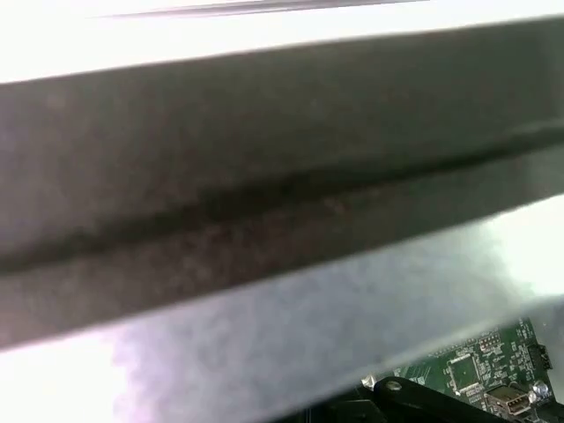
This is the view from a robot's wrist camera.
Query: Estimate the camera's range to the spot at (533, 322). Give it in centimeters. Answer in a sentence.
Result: Relative to the camera, the spot at (533, 322) sits at a depth of 21.3 cm.
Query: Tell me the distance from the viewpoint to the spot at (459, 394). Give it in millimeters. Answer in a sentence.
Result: The spot at (459, 394) has a depth from the camera of 181 mm.
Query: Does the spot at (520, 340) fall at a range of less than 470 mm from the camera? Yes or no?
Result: Yes.
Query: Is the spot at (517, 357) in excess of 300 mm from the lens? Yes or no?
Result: No.
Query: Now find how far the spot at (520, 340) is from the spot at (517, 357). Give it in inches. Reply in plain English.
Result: Straight-line distance, the spot at (517, 357) to the spot at (520, 340): 0.4 in.
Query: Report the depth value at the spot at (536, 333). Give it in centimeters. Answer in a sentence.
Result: The spot at (536, 333) sits 21.3 cm from the camera.
